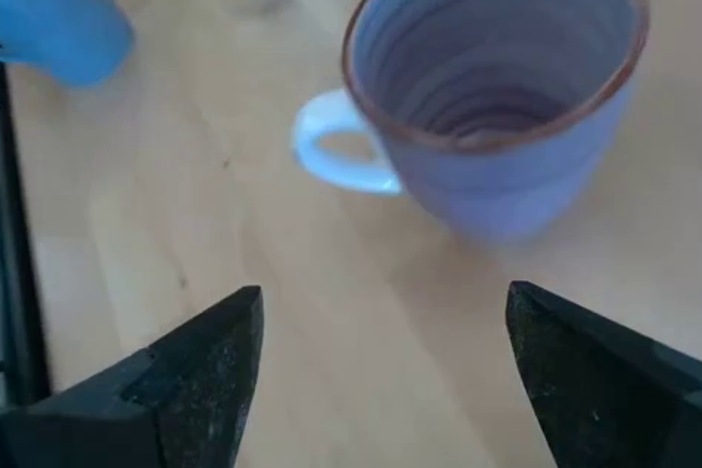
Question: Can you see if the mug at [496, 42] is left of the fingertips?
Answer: no

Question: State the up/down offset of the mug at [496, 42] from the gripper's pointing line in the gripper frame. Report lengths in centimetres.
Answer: 5.7 centimeters up

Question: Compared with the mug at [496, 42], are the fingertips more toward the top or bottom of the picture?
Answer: bottom

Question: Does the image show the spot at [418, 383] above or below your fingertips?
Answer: below

